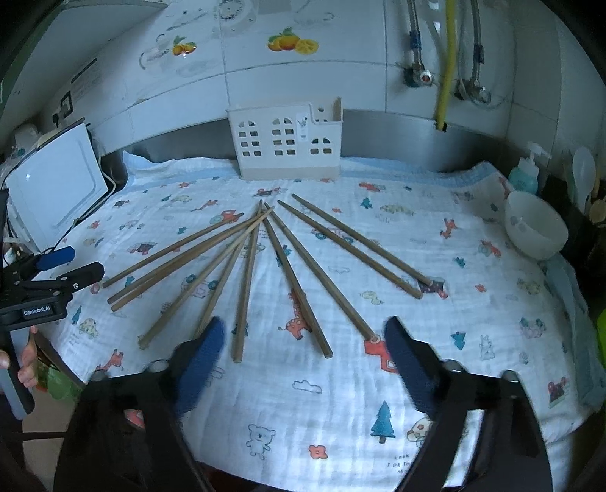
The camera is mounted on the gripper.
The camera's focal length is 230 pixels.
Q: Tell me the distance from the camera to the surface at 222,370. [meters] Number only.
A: 0.168
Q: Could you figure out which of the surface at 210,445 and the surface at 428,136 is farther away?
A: surface at 428,136
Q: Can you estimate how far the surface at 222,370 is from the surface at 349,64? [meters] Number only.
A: 0.521
